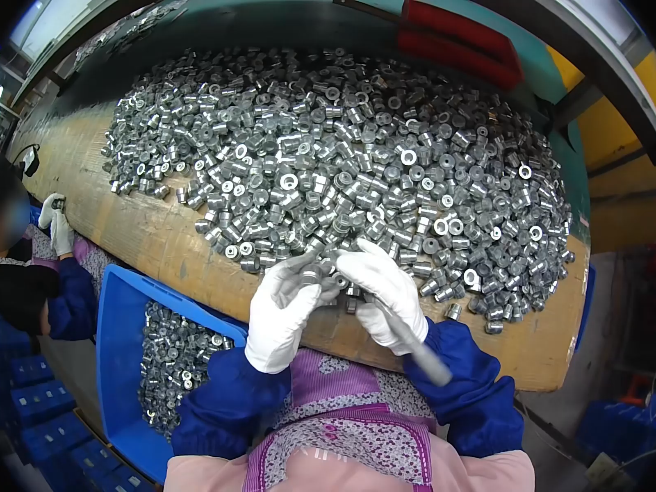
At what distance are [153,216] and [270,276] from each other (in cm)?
31.0

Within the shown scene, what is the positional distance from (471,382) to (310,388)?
0.259 metres

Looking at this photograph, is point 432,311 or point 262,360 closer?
point 262,360

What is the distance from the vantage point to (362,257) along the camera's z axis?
0.824 feet

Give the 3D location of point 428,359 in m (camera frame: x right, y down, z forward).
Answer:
(0.102, 0.115, 0.223)

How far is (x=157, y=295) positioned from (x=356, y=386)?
0.371m

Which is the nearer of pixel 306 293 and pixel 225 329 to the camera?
pixel 306 293

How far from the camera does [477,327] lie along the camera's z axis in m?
0.332

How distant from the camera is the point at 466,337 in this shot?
0.273 metres

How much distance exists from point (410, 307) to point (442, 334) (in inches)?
3.75

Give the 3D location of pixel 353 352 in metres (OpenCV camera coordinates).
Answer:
(0.038, 0.155, 0.345)

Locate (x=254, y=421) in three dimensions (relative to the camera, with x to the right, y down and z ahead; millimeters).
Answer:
(-108, 257, 291)

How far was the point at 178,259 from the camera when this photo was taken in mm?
371

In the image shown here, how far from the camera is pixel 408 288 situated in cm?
24.2

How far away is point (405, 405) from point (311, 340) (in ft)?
0.713

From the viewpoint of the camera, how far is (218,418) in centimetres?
23.6

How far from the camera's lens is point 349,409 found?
0.327 m

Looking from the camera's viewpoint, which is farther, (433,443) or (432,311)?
(432,311)

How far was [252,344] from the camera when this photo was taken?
24.9 cm

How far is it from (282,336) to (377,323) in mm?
94

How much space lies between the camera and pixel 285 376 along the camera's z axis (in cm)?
29.4
